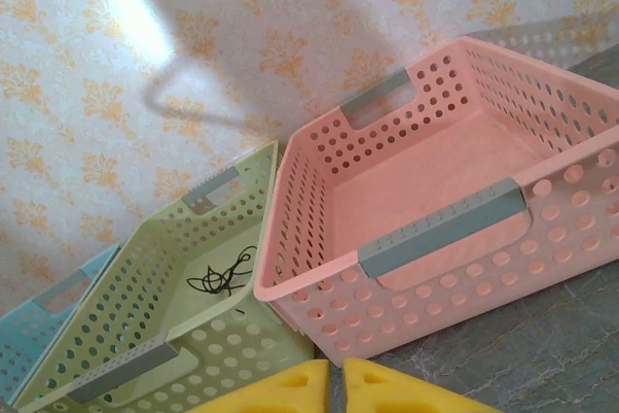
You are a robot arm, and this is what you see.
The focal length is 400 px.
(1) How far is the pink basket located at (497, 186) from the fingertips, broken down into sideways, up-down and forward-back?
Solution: right by 7.4 centimeters / up by 0.8 centimeters / forward by 10.2 centimeters
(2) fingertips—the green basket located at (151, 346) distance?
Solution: 18.4 centimeters
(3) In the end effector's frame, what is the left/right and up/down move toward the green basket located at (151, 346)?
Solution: left by 10.8 centimeters / down by 9.7 centimeters
